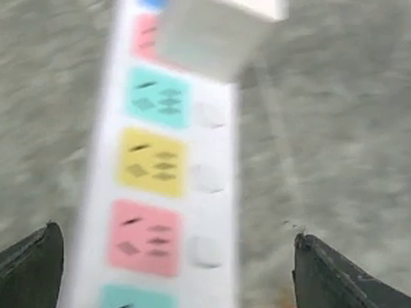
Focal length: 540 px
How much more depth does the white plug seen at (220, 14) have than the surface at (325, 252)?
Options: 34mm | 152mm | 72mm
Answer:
152mm
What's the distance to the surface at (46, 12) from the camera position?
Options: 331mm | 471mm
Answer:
331mm
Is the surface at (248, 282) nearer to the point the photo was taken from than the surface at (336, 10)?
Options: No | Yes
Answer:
Yes
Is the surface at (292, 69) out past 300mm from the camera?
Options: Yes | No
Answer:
Yes
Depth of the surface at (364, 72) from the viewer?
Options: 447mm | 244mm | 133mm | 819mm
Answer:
447mm
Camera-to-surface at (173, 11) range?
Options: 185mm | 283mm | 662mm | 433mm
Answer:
283mm
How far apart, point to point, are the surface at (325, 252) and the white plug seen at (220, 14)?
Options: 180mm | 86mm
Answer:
180mm
